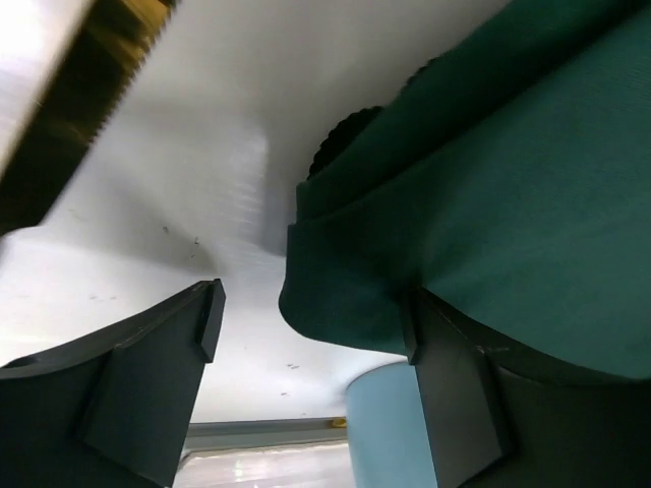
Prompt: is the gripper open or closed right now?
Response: it's open, with a wide gap between the two dark fingers.

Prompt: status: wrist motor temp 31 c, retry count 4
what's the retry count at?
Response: the retry count is 4.

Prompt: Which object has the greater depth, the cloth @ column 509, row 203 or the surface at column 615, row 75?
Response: cloth @ column 509, row 203

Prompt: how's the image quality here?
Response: it's a bit soft and grainy, with bright glare on the white surface toward the left.

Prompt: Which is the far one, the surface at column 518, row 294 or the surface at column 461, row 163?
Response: surface at column 518, row 294

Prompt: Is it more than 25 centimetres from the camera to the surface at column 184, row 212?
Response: no

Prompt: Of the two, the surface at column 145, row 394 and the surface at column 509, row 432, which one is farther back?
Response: surface at column 145, row 394

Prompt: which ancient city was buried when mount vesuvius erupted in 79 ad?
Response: pompeii was buried by that eruption, along with nearby herculaneum.

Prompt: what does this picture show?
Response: two dark gripper fingers are over a white surface with dark green fabric on the right, a shiny gold-brown strip with a jagged edge at the top left, and something light blue at the bottom.

